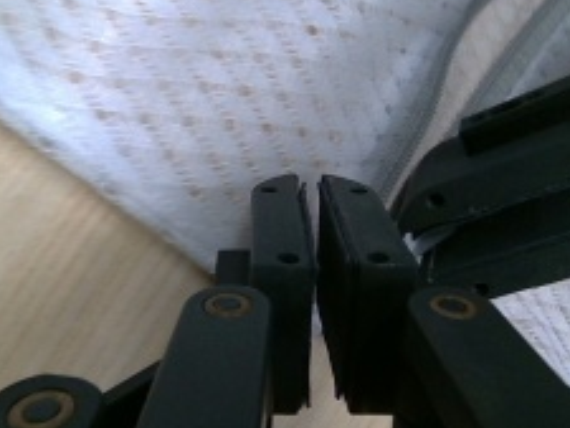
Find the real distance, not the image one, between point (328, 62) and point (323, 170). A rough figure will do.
23 mm
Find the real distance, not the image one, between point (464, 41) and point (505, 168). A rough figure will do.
51 mm
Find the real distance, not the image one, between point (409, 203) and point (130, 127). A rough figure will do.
53 mm
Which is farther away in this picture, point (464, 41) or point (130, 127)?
point (464, 41)
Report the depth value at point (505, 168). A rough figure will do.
97 mm
